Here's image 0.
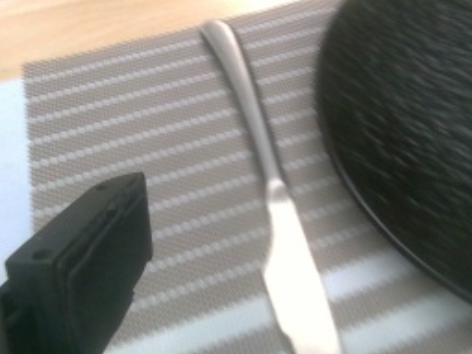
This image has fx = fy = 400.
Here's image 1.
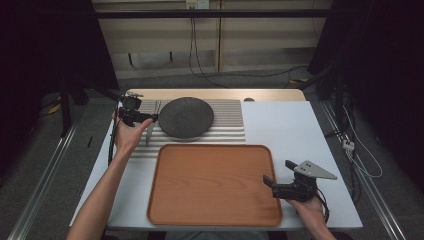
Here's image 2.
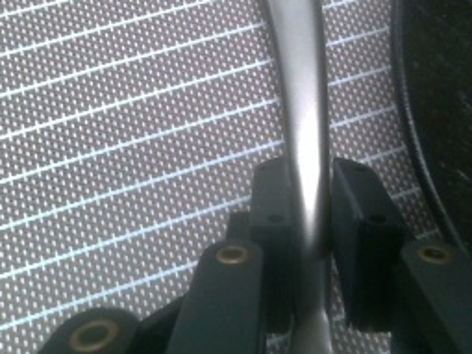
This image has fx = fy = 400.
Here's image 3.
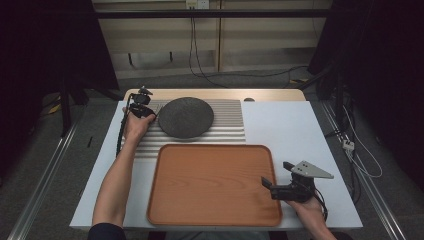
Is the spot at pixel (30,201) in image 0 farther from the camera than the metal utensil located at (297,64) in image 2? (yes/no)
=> Yes
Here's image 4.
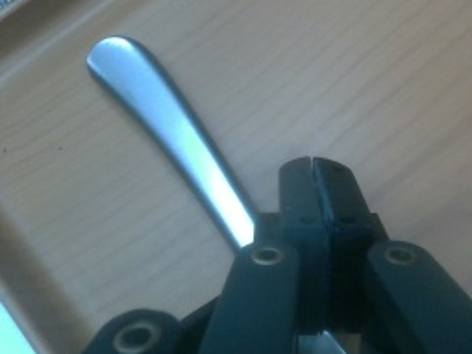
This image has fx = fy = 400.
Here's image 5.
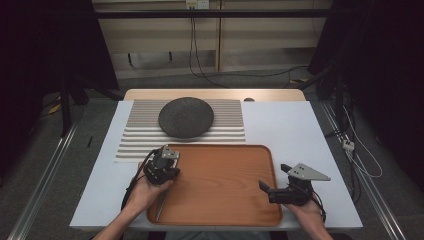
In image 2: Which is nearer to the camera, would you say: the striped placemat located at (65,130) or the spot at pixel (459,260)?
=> spot at pixel (459,260)
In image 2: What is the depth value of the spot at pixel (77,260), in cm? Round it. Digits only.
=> 11
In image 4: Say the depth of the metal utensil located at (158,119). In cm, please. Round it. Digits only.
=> 12
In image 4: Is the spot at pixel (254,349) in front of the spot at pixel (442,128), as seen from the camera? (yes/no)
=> Yes
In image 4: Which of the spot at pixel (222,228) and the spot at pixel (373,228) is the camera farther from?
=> spot at pixel (222,228)
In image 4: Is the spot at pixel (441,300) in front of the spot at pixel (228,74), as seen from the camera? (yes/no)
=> Yes
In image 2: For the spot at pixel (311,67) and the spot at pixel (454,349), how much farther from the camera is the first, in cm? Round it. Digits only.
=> 5
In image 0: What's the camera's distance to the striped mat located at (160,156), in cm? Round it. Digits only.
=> 19
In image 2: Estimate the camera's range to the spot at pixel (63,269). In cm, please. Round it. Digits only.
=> 11
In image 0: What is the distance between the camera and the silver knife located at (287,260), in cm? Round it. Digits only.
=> 16
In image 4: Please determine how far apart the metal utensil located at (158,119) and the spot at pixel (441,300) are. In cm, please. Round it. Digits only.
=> 9
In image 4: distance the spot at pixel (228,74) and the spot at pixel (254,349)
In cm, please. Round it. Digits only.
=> 9
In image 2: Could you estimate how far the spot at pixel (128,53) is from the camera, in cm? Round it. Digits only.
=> 12
